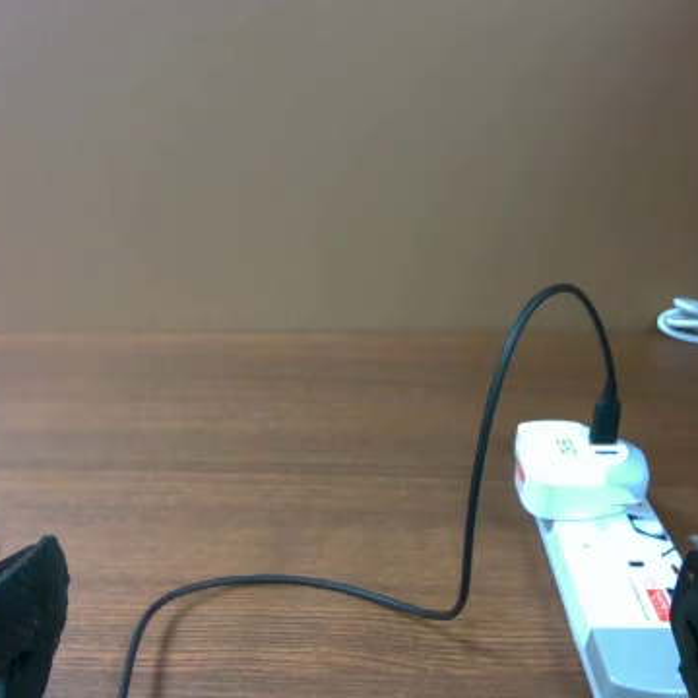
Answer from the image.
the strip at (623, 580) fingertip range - 262 mm
